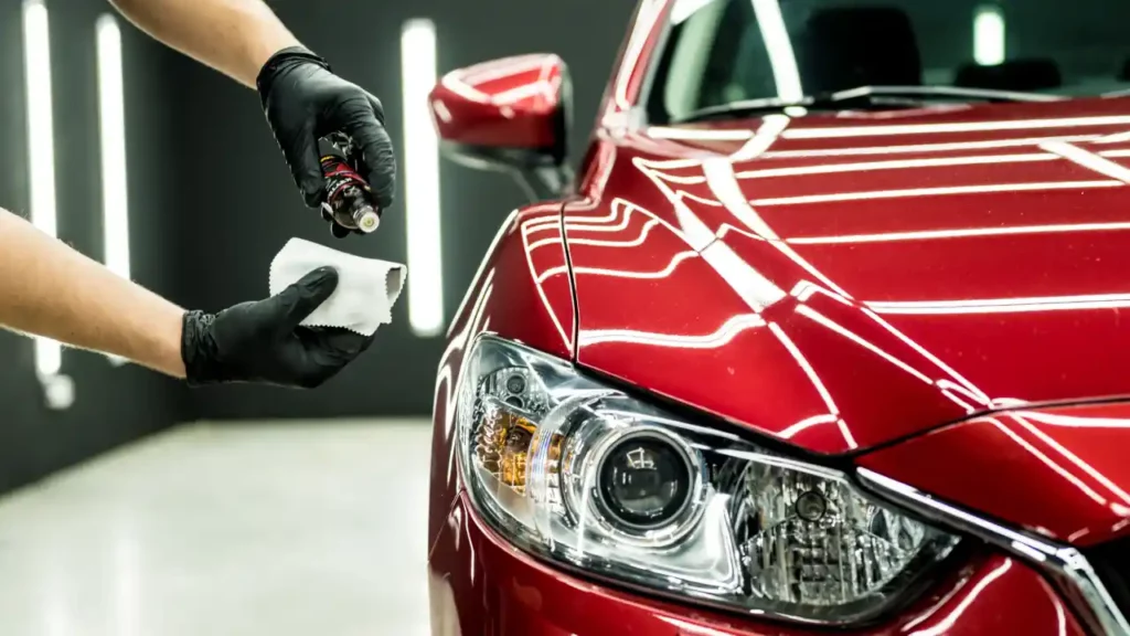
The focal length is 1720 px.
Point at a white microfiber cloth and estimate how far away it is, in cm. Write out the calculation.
Position in the image: (351, 289)
Endpoints: (274, 261), (394, 304)
Size in the image = √((394 − 274)² + (304 − 261)²) = 127 px
True size ≈ 13.4 cm
Distance = focal length × true size / size in the image = 1720 × 13.4 / 127 = 181.5 cm
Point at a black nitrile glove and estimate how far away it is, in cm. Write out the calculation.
Position in the image: (269, 339)
Endpoints: (181, 353), (371, 337)
Size in the image = √((371 − 181)² + (353 − 337)²) = 191 px
True size ≈ 20.2 cm
Distance = focal length × true size / size in the image = 1720 × 20.2 / 191 = 181.9 cm
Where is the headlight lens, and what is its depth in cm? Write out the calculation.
Position in the image: (672, 499)
Endpoints: (459, 417), (906, 584)
Size in the image = √((906 − 459)² + (584 − 417)²) = 477 px
True size ≈ 37.0 cm
Distance = focal length × true size / size in the image = 1720 × 37.0 / 477 = 133.4 cm
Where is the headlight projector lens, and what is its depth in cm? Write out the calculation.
Position in the image: (646, 480)
Endpoints: (620, 525), (669, 436)
Size in the image = √((669 − 620)² + (525 − 436)²) = 102 px
True size ≈ 7.8 cm
Distance = focal length × true size / size in the image = 1720 × 7.8 / 102 = 131.5 cm
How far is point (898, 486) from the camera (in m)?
1.284
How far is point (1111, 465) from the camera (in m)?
1.242
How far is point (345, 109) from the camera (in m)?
1.949
